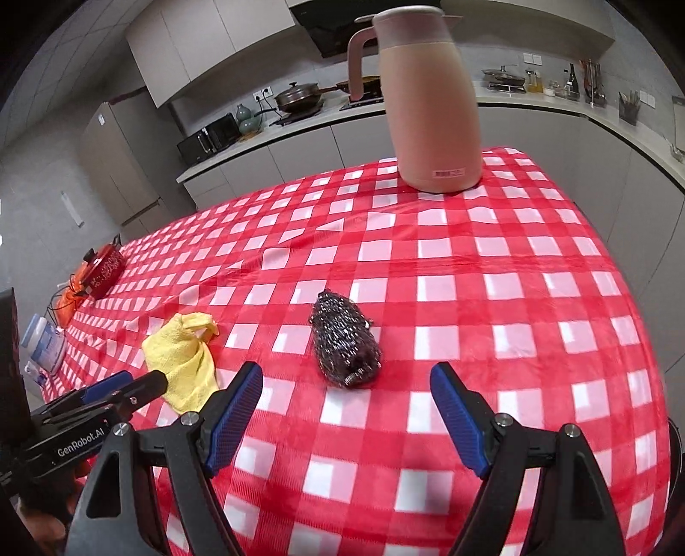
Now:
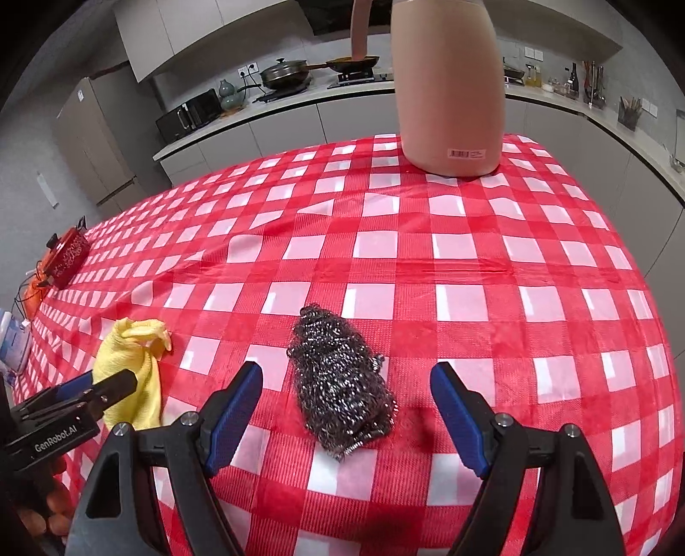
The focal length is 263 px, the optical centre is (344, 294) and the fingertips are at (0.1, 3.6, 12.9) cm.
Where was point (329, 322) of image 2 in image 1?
[336, 299]
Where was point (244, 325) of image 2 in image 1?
[277, 312]
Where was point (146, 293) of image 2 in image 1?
[192, 295]
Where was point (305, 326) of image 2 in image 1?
[321, 303]
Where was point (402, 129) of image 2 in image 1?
[397, 155]
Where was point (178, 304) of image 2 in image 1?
[222, 301]
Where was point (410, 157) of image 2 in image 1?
[405, 178]
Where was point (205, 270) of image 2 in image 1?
[244, 276]
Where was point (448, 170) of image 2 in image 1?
[435, 187]
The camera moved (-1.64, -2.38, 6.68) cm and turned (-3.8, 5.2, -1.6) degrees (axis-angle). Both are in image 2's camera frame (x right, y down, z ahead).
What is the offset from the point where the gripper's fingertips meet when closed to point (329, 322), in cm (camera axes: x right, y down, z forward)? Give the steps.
In image 1: (336, 299)
Lens distortion: small
Without the rotation = (336, 299) rotated by (3.8, -5.2, 1.6) degrees = (312, 281)
Shift in y = 281 - 322 = -41 px
Pixels from centre = 281 - 294 = -13 px
Depth = (focal length × move down - pixels from centre × move ahead) / shift = (263 × (-2.38) - (-13) × 6.68) / (-41) = (-625.94 - (-86.84)) / (-41) = -539.1 / (-41) = 13.1 cm
Right of the camera = (x - centre x) × depth / focal length = (329 - 344) × 13.1 / 263 = -0.7 cm
Down from the camera = (y - centre y) × depth / focal length = (322 - 294) × 13.1 / 263 = 1.4 cm
Offset = (right, down, depth) - fingertips = (-0.7, 1.4, 13.1) - (0.1, 3.6, 12.9) = (-0.8, -2.2, 0.2) cm
Is that point where the fingertips would close? no
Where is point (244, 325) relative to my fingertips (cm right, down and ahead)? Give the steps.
In image 1: (277, 312)
Lens distortion: small
Without the rotation = (277, 312) rotated by (3.8, -5.2, 1.6) degrees = (251, 293)
Shift in y = 293 - 325 = -32 px
Pixels from centre = 293 - 294 = -1 px
Depth = (focal length × move down - pixels from centre × move ahead) / shift = (263 × (-2.38) - (-1) × 6.68) / (-32) = (-625.94 - (-6.68)) / (-32) = -619.26 / (-32) = 19.4 cm
Right of the camera ≈ -7.8 cm
Down from the camera ≈ 2.4 cm
Offset = (right, down, depth) - fingertips = (-7.8, 2.4, 19.4) - (0.1, 3.6, 12.9) = (-7.9, -1.2, 6.5) cm
Is that point where the fingertips would close? no
